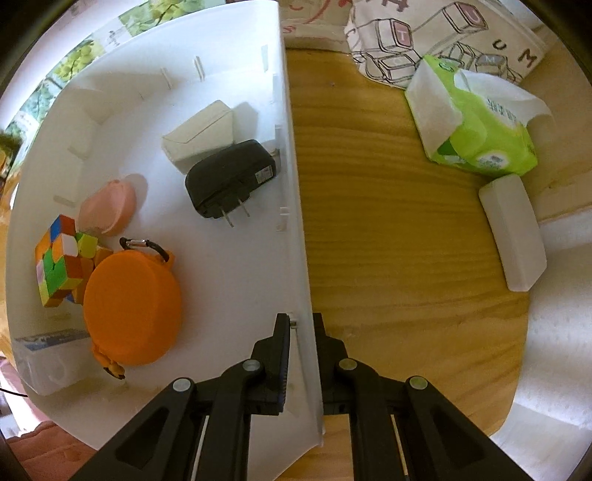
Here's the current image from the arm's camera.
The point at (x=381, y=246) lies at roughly 0.196 m from the camera.
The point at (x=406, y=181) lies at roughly 0.204 m from the camera.
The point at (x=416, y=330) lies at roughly 0.191 m from the camera.
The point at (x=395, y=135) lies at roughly 0.209 m from the camera.
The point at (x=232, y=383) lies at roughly 0.069 m from the camera.
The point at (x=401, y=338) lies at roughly 0.190 m from the camera.
